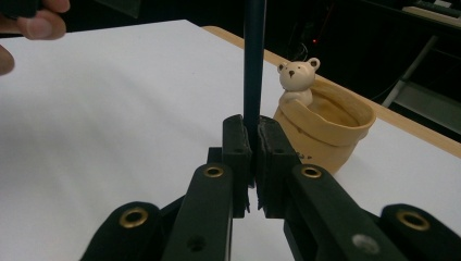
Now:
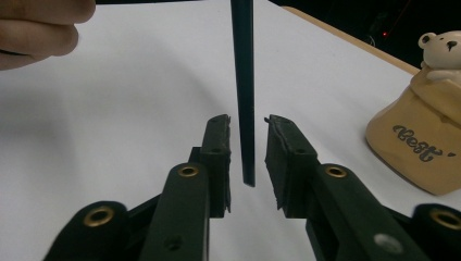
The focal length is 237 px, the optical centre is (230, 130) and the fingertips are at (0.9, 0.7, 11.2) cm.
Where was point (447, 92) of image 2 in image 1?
[297, 110]
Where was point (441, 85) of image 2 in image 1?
[293, 104]
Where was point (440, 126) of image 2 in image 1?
[299, 136]
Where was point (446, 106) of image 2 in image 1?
[298, 120]
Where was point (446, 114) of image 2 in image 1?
[299, 126]
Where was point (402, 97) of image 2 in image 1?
[276, 113]
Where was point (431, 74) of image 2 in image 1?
[286, 95]
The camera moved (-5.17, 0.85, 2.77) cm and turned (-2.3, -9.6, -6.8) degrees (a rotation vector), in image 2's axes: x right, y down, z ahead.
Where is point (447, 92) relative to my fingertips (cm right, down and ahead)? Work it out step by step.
Same point in image 1: (297, 110)
Lens distortion: small
Corrected for the turn = (297, 110) rotated by (2.3, 9.6, 6.8) degrees = (345, 110)
Disparity in x = 345 - 447 = -102 px
Pixels from centre = 345 - 230 = 115 px
Depth = (focal length · move right - pixels from centre · move ahead) / disparity = (237 · (-5.17) - 115 · 2.77) / (-102) = (-1225.29 - 318.55) / (-102) = -1543.84 / (-102) = 15.1 cm
Right of the camera ≈ 14.0 cm
Down from the camera ≈ -2.4 cm
From the fingertips = (right, down, depth) - fingertips = (14.0, -2.4, 15.1) - (0.9, 0.7, 11.2) = (13.1, -3.1, 3.9) cm
Between the fingers? no
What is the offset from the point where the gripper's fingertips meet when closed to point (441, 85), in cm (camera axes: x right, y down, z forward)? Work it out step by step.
Same point in image 1: (293, 104)
Lens distortion: small
Corrected for the turn = (293, 104) rotated by (2.3, 9.6, 6.8) degrees = (342, 103)
Disparity in x = 342 - 441 = -99 px
Pixels from centre = 342 - 230 = 112 px
Depth = (focal length · move right - pixels from centre · move ahead) / disparity = (237 · (-5.17) - 112 · 2.77) / (-99) = (-1225.29 - 310.24) / (-99) = -1535.53 / (-99) = 15.5 cm
Right of the camera ≈ 14.0 cm
Down from the camera ≈ -3.0 cm
From the fingertips = (right, down, depth) - fingertips = (14.0, -3.0, 15.5) - (0.9, 0.7, 11.2) = (13.1, -3.7, 4.3) cm
Between the fingers? no
